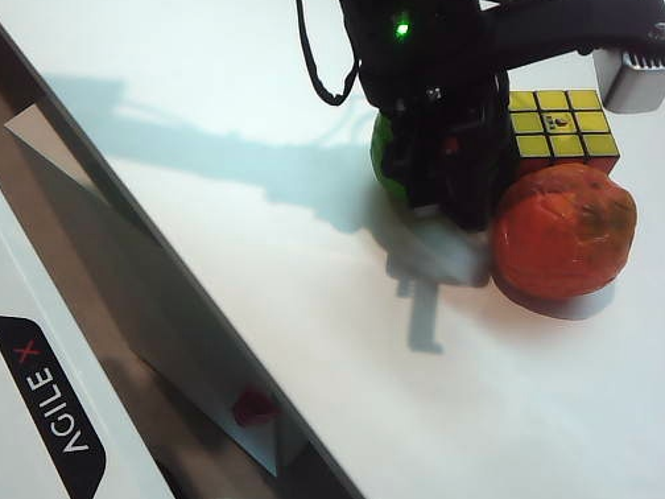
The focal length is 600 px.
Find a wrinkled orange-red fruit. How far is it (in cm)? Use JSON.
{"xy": [564, 227], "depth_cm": 31.4}
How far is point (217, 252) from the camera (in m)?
0.40
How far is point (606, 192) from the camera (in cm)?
31.7
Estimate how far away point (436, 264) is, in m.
0.38
